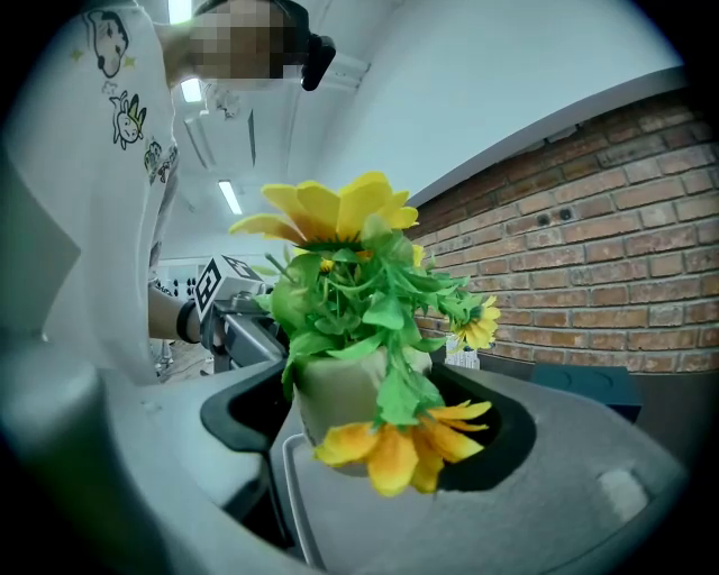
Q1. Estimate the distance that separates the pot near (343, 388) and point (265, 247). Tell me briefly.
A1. From the pot near (343, 388) to point (265, 247) it is 4482 mm.

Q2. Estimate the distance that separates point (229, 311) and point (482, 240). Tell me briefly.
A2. From point (229, 311) to point (482, 240) it is 717 mm.

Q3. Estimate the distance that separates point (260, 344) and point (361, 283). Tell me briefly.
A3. From point (260, 344) to point (361, 283) it is 98 mm.

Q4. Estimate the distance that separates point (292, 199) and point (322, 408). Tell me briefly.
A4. From point (292, 199) to point (322, 408) it is 88 mm.

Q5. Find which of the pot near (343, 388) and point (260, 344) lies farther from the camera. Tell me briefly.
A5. For the pot near (343, 388) versus point (260, 344), the deeper object is point (260, 344).

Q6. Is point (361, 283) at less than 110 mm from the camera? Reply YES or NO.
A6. YES

